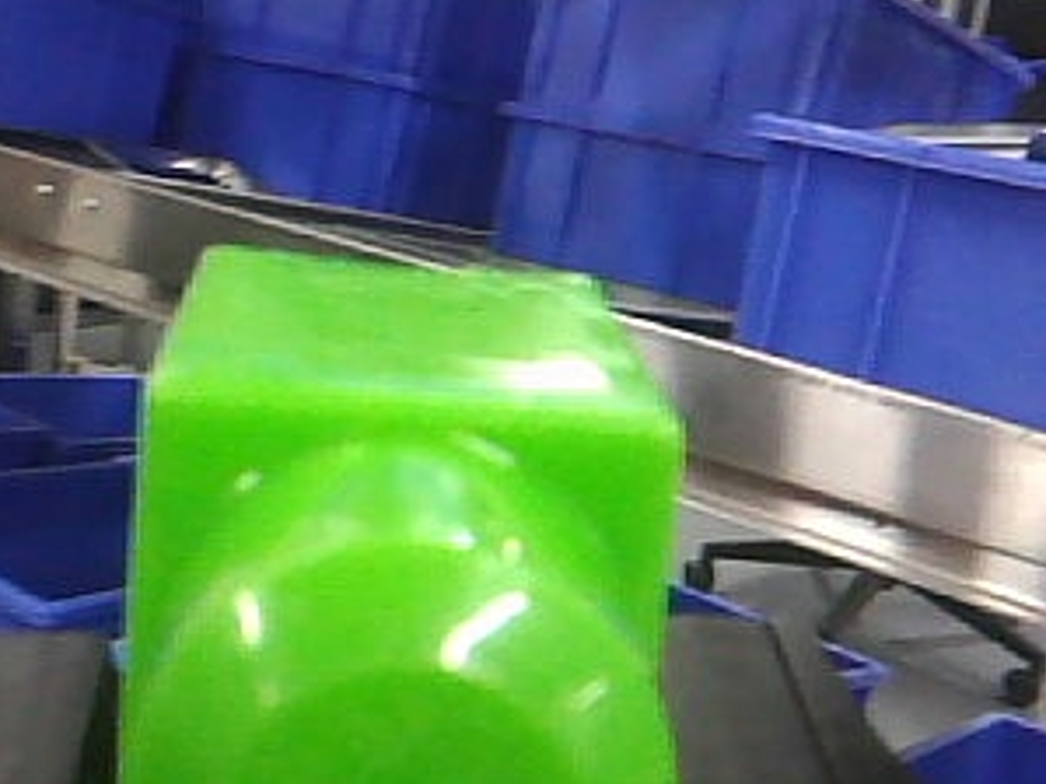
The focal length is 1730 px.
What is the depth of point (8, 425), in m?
2.164
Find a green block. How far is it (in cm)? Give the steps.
Location: (393, 607)
Edge pixels: (122, 704), (670, 730)
Size in pixels = sqrt((670 - 122)^2 + (730 - 704)^2) = 549 px
Actual size: about 2.9 cm
Depth = focal length * actual size / size in pixels = 1730 * 2.9 / 549 = 9.1 cm
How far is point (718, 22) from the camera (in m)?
1.637
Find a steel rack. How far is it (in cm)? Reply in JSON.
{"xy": [1005, 484], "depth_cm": 101.2}
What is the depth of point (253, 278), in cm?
12.8
